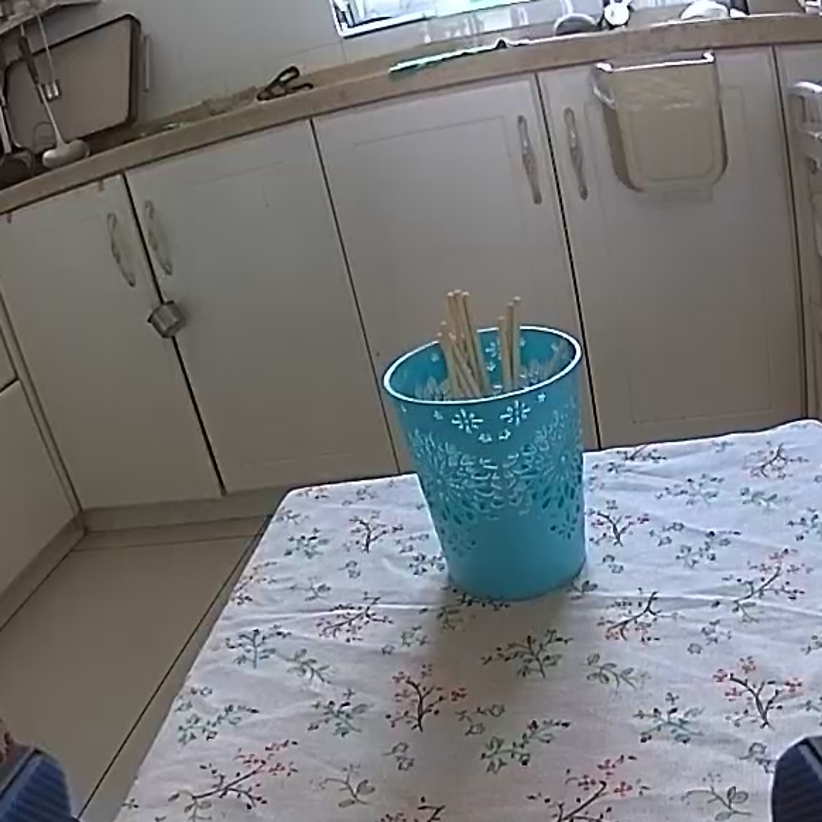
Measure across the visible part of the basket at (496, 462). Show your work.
Actual size ≈ 10.6 cm
Edge pixels: (419, 482), (580, 452)
Apparent size = sqrt((580 - 419)^2 + (482 - 452)^2) = 164 px
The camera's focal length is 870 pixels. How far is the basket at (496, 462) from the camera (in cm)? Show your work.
Depth = focal length * actual size / apparent size = 870 * 10.6 / 164 = 56.2 cm
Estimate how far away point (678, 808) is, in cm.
40.2
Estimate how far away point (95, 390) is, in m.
1.616
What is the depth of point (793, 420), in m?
1.371
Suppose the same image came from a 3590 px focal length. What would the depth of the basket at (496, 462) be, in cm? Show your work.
Depth = focal length * actual size / apparent size = 3590 * 10.6 / 164 = 232.0 cm
